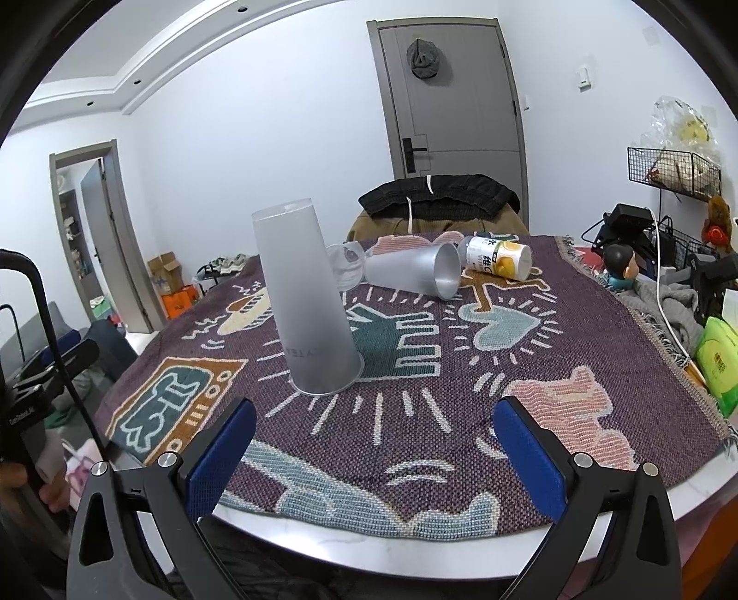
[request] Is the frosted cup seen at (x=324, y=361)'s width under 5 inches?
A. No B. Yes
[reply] B.
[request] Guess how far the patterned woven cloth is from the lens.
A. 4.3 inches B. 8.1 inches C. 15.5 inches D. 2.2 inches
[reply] B.
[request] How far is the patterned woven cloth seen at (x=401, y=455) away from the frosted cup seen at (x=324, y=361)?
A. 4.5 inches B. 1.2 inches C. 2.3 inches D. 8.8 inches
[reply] A.
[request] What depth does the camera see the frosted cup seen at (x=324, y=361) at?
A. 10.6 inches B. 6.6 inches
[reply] A.
